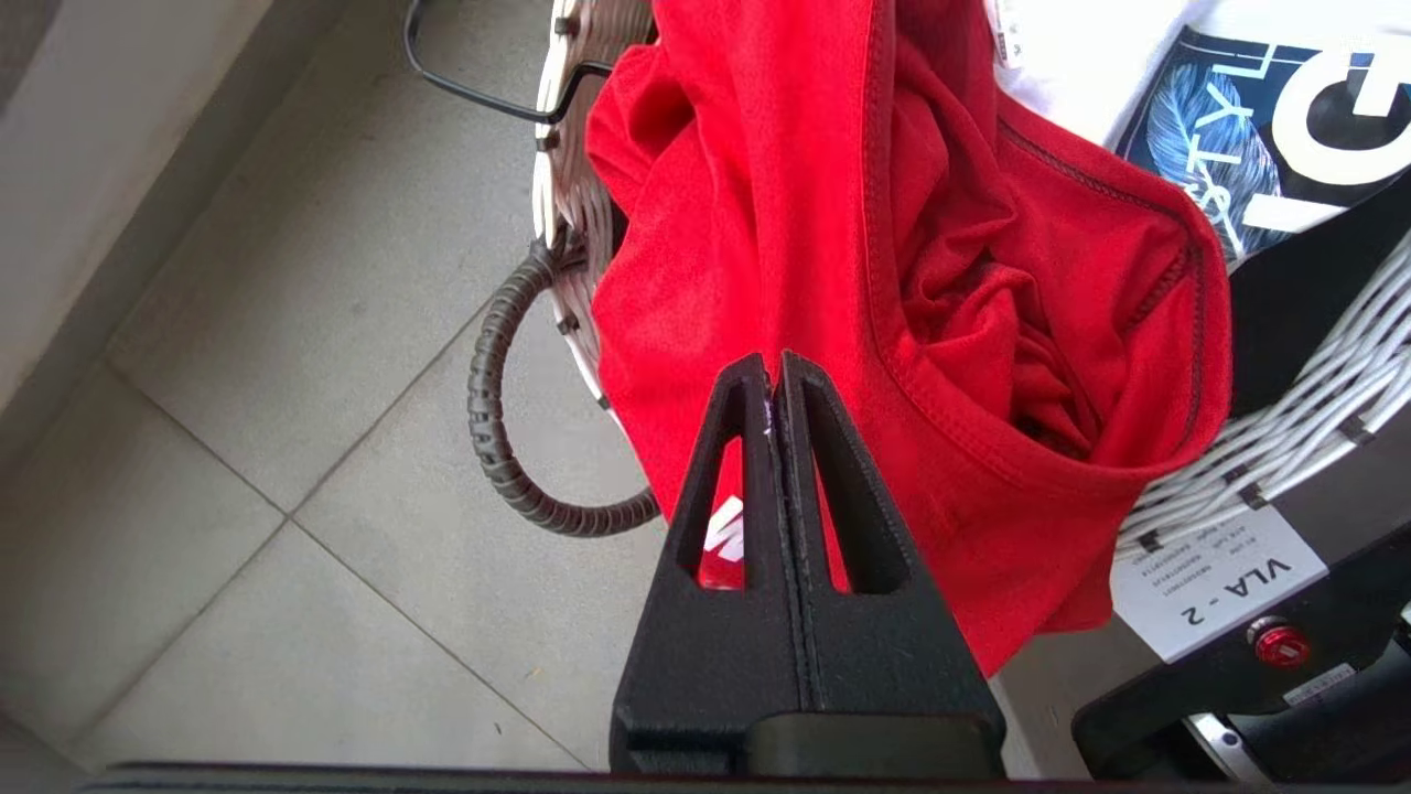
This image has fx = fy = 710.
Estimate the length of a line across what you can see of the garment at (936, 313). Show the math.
Actual size ≈ 22.6 cm
Edges: (584, 140), (1206, 446)
Size in pixels = √((1206 − 584)² + (446 − 140)²) = 693 px
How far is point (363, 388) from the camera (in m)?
0.697
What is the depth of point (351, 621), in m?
0.809
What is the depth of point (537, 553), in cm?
74.9
